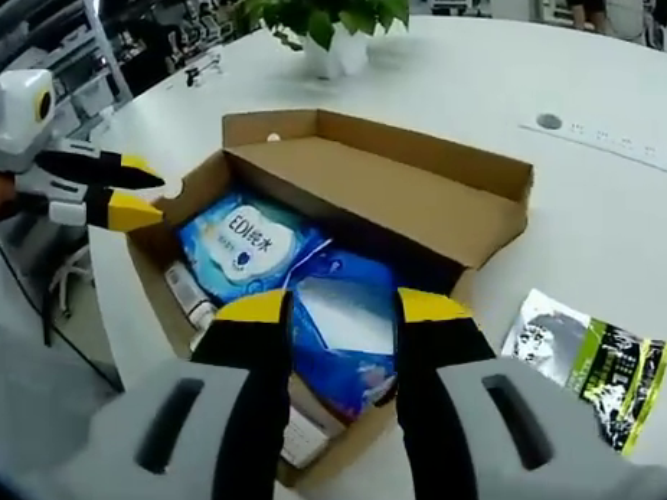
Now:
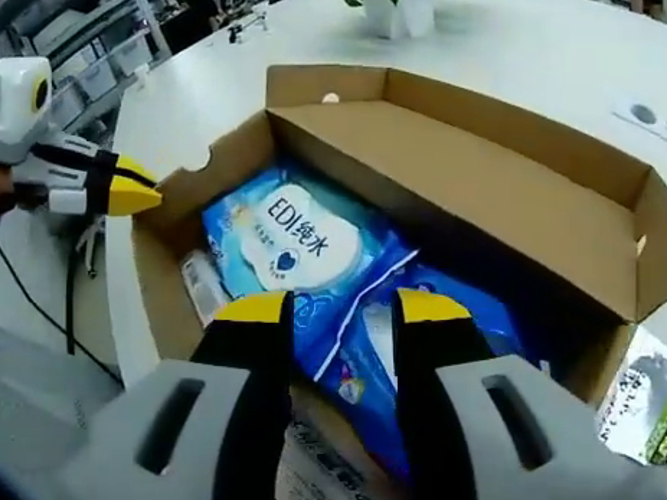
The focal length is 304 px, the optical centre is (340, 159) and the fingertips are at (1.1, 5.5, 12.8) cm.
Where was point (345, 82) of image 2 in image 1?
[284, 124]
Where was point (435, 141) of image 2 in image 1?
[351, 166]
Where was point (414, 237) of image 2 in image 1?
[331, 232]
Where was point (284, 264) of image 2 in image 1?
[242, 260]
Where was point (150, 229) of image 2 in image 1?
[139, 247]
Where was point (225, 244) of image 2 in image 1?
[198, 252]
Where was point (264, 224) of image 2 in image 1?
[226, 235]
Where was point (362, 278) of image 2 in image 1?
[293, 261]
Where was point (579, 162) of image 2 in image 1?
[471, 170]
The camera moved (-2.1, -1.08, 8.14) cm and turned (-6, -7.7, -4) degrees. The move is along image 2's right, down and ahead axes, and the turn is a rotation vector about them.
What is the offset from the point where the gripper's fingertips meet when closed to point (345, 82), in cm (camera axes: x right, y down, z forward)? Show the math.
In image 1: (284, 124)
Lens distortion: too large to triangulate
Depth by eye ≈ 31.3 cm
Right of the camera = (x - centre x) × depth / focal length = (345 - 340) × 31.3 / 304 = 0.5 cm
Down from the camera = (y - centre y) × depth / focal length = (82 - 159) × 31.3 / 304 = -7.9 cm
Offset = (right, down, depth) - fingertips = (0.5, -7.9, 31.3) - (1.1, 5.5, 12.8) = (-0.6, -13.4, 18.5) cm
Would the fingertips close on that exact spot? no
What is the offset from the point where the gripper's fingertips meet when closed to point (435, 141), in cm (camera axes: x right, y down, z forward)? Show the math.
In image 1: (351, 166)
Lens distortion: too large to triangulate
Depth by eye ≈ 22.9 cm
Right of the camera ≈ 7.4 cm
Down from the camera ≈ -1.3 cm
Offset = (right, down, depth) - fingertips = (7.4, -1.3, 22.9) - (1.1, 5.5, 12.8) = (6.3, -6.8, 10.1) cm
Would the fingertips close on that exact spot? no
